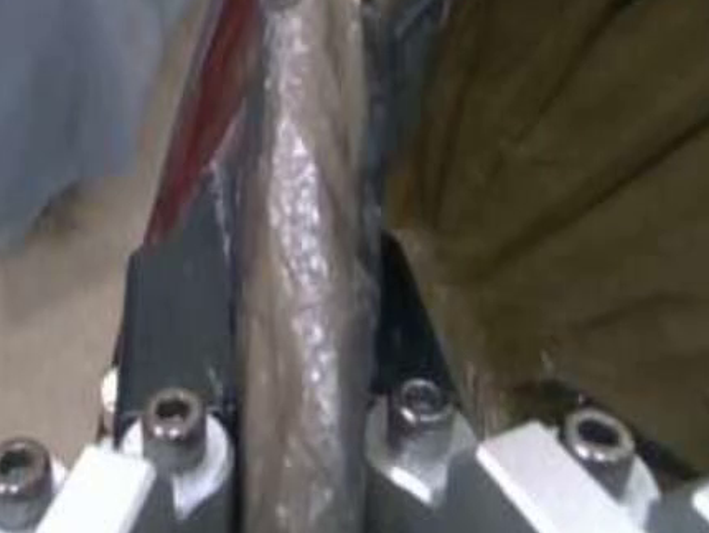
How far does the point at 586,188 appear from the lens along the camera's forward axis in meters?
0.234

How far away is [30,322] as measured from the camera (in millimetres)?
590

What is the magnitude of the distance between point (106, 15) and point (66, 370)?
217mm

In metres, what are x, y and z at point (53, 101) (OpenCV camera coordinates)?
(-0.178, -0.073, 0.456)

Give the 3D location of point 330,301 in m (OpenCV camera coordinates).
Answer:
(-0.003, 0.003, 0.105)

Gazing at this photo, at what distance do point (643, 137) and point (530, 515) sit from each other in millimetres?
159

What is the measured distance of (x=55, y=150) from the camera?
47.7 cm

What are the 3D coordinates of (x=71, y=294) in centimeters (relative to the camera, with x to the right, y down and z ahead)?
(-22.3, 1.8, 61.5)

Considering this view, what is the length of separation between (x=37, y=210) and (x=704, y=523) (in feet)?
1.537

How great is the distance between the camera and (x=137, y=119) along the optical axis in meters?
0.526

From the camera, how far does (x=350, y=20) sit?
11.4 centimetres

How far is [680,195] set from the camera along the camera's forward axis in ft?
0.773

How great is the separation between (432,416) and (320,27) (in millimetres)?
41

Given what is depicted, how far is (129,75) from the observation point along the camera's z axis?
1.654 feet

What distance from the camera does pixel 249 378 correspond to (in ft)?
0.348

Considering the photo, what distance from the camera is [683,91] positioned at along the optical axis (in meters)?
0.227
